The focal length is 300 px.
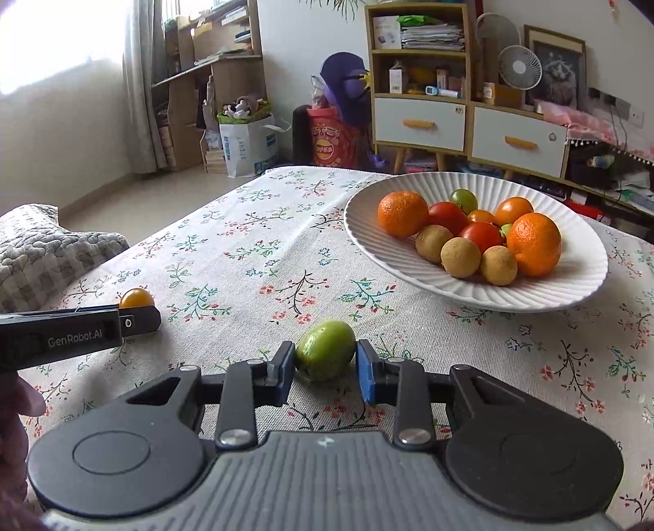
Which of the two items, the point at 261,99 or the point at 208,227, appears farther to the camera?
the point at 261,99

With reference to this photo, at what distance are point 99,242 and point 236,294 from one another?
228 millimetres

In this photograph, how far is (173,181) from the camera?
1720 mm

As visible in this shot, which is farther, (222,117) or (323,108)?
(222,117)

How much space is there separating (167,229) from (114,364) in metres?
0.21

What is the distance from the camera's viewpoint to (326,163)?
1.33 metres

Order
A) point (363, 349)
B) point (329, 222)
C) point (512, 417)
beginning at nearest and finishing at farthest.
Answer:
point (512, 417), point (363, 349), point (329, 222)

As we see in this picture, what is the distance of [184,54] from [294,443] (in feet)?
8.51

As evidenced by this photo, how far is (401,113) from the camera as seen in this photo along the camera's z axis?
3.307 feet

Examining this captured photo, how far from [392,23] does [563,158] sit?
0.79m

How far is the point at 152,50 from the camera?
4.726 ft

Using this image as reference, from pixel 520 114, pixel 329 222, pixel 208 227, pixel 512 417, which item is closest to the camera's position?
pixel 512 417

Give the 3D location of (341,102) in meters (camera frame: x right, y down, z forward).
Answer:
(0.070, -0.731, 1.121)

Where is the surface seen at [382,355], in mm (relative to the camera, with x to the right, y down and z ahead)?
(32, 43, 163)

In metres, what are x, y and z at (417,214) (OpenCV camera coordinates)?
(0.064, -0.043, 0.201)

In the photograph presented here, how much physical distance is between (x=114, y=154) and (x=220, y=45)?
3.567ft

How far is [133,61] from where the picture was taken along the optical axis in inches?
53.64

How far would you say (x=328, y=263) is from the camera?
0.24 meters

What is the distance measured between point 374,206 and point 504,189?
14.3 centimetres

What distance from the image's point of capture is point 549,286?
6.00 inches

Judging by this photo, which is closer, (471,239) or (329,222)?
(471,239)

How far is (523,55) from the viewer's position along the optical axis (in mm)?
701

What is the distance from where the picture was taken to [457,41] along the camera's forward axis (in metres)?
0.73
